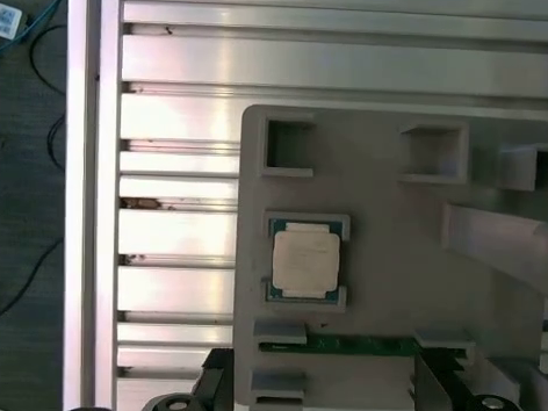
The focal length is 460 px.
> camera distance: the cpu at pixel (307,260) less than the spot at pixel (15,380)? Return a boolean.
true
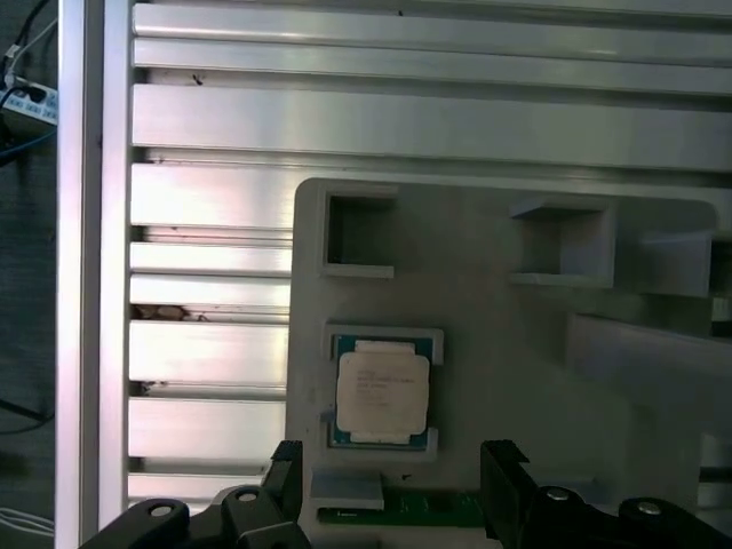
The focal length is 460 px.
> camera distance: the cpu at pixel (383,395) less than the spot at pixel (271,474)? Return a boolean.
false
